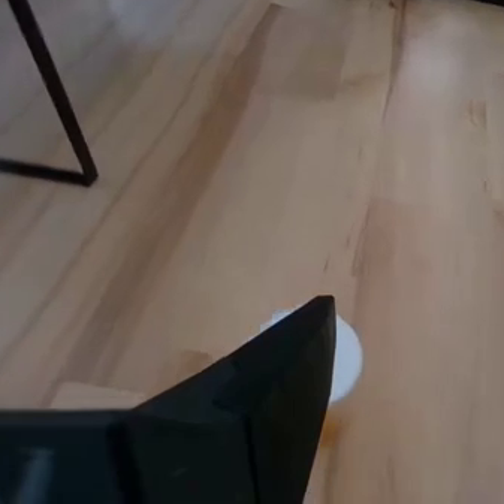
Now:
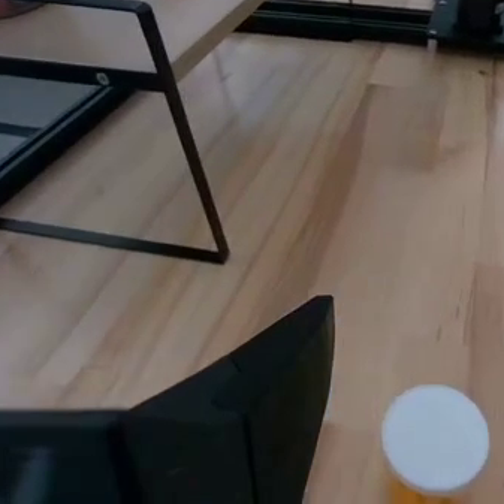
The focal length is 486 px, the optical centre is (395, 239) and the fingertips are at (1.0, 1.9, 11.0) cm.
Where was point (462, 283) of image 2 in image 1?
[355, 216]
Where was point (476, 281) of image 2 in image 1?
[369, 216]
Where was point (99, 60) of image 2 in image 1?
out of view
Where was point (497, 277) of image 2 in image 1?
[391, 212]
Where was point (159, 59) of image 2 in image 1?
out of view
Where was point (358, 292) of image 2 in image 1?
[242, 222]
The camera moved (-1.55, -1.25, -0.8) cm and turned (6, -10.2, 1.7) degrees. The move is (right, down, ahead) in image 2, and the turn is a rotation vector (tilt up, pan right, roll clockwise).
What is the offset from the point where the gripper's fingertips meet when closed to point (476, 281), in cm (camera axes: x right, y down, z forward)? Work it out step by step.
Match in image 1: (369, 216)
Lens distortion: small
Without the rotation = (369, 216) rotated by (-6, 10.2, -1.7) degrees = (456, 267)
Shift in x = 456 - 476 = -20 px
Pixels from centre = 456 - 395 = 61 px
Depth = (focal length · move right - pixels from centre · move ahead) / shift = (486 · (-1.55) - 61 · (-0.8)) / (-20) = (-753.3 - (-48.8)) / (-20) = -704.5 / (-20) = 35.2 cm
Right of the camera = (x - centre x) · depth / focal length = (476 - 395) · 35.2 / 486 = 5.9 cm
Down from the camera = (y - centre y) · depth / focal length = (281 - 239) · 35.2 / 486 = 3.0 cm
From the fingertips = (right, down, depth) - fingertips = (5.9, 3.0, 35.2) - (1.0, 1.9, 11.0) = (4.9, 1.1, 24.2) cm
Between the fingers? no
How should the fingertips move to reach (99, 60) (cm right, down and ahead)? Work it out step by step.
Match in image 1: out of view, so can't triangulate
Depth ≈ 26.1 cm
Right of the camera ≈ -16.1 cm
Down from the camera ≈ -9.7 cm
From the fingertips = (right, down, depth) - fingertips = (-16.1, -9.7, 26.1) - (1.0, 1.9, 11.0) = (-17.1, -11.6, 15.1) cm
Between the fingers? no
